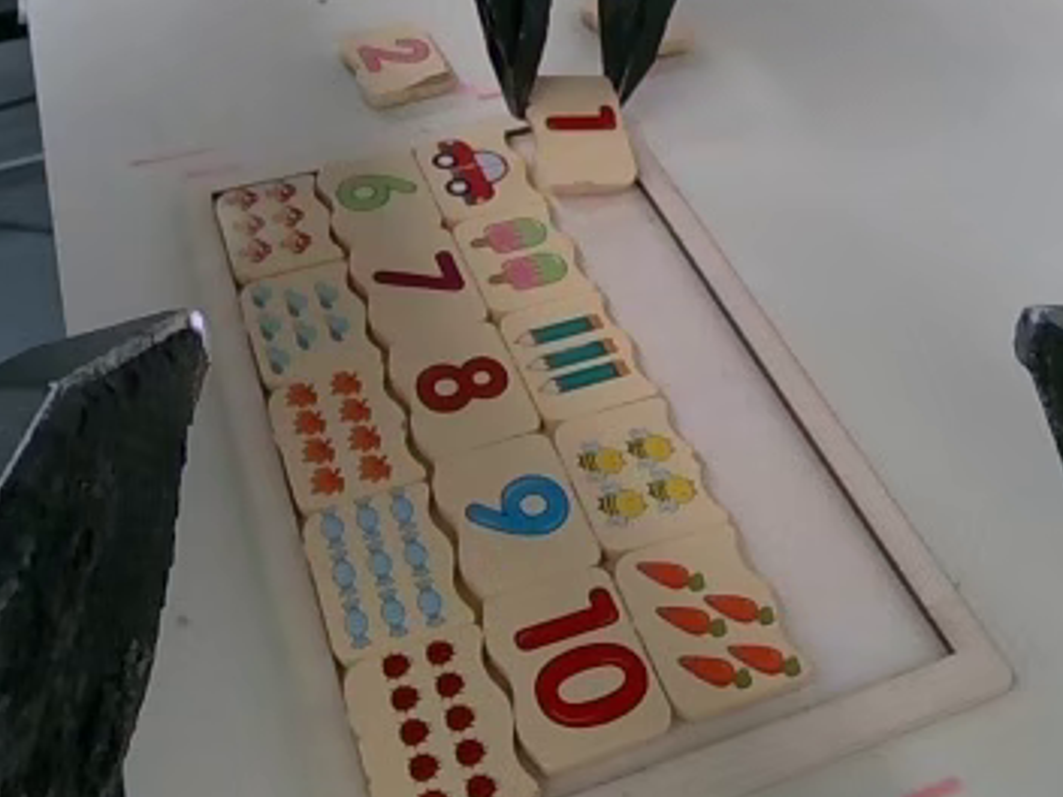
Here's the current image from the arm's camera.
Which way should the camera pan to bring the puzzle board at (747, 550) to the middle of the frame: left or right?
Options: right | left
right
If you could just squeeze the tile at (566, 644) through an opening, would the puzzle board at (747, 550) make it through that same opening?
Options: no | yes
no
